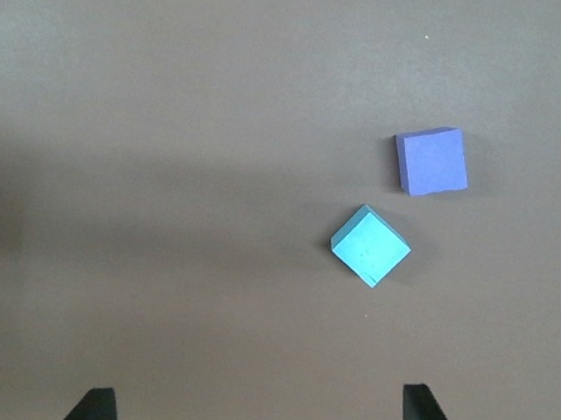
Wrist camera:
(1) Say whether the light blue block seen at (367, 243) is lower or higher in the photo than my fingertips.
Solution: higher
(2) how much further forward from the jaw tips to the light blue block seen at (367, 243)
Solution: approximately 353 millimeters
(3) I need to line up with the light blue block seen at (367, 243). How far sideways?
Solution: 93 millimeters to the right
